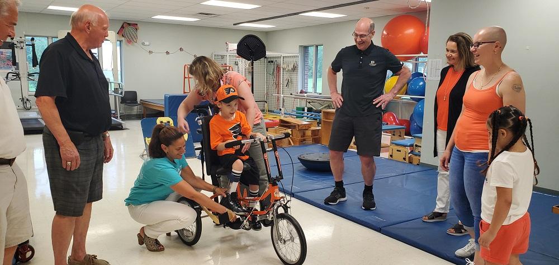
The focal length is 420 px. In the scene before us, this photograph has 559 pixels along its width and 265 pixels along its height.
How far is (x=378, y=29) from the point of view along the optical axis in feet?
35.5

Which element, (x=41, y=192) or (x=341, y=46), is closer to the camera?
(x=41, y=192)

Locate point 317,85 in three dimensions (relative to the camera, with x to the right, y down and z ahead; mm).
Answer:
(1215, -1494, 13562)

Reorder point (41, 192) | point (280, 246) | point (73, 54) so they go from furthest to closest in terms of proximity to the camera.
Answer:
point (41, 192) → point (280, 246) → point (73, 54)

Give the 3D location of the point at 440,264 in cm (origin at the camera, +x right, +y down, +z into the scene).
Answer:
(108, 88, 282)

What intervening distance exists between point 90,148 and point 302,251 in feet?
4.54

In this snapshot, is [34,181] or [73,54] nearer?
[73,54]

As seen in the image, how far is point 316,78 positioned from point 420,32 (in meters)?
5.73

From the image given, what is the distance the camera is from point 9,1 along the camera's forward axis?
1805 millimetres

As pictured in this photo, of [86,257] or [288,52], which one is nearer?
[86,257]

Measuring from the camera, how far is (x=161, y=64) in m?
13.2

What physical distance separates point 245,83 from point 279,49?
12.1 m

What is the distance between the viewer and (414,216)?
3.64m

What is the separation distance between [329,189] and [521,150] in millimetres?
2685

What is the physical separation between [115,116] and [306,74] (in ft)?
20.0

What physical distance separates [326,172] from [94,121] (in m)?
3.37

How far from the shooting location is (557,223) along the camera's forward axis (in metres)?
3.50

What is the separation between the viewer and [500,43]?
2.26m

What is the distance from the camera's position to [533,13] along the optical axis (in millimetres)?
4539

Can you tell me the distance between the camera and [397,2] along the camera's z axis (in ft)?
29.1

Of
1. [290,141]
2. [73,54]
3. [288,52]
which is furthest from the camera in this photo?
[288,52]

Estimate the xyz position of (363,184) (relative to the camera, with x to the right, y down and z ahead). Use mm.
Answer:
(930, 572, 4688)

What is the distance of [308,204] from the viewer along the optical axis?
409 cm
